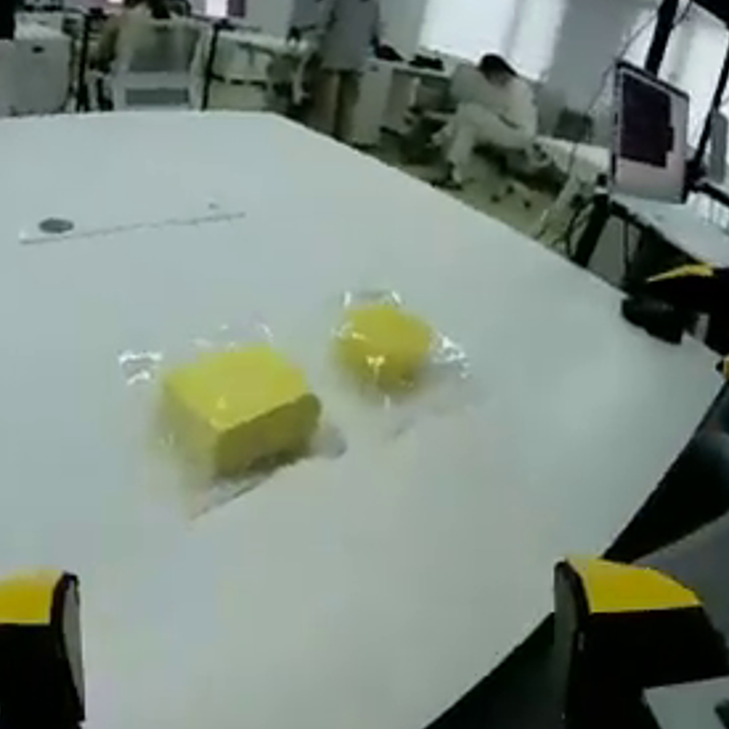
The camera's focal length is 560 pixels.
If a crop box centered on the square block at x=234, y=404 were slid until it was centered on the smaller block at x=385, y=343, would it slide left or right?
Right

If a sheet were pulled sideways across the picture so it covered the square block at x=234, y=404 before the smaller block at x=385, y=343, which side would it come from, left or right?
Left

